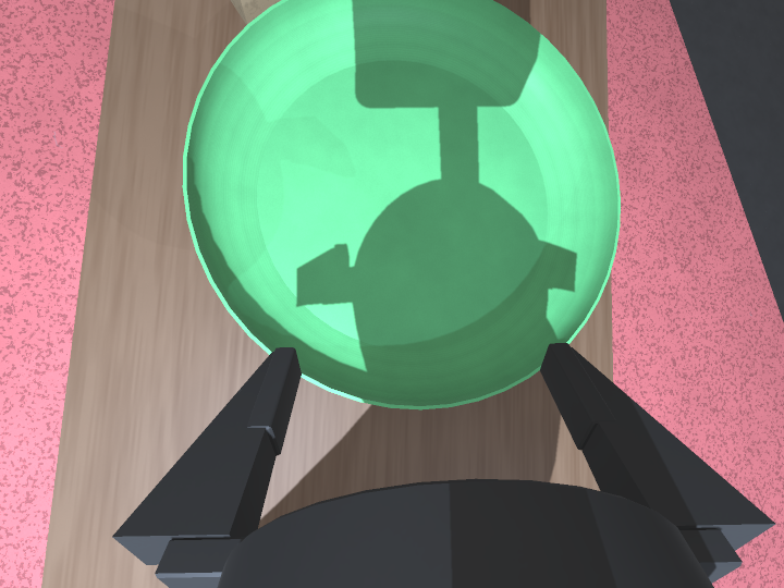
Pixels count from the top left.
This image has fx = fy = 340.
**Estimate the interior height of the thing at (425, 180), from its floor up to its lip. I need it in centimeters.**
3.1 centimetres

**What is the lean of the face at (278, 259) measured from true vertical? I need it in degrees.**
89 deg

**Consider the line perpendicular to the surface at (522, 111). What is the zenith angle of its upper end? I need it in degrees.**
25 deg

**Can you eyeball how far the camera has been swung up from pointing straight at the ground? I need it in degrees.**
11 deg

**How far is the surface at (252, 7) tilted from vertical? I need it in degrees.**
0 deg

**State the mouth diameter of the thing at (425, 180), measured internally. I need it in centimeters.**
24.1 centimetres

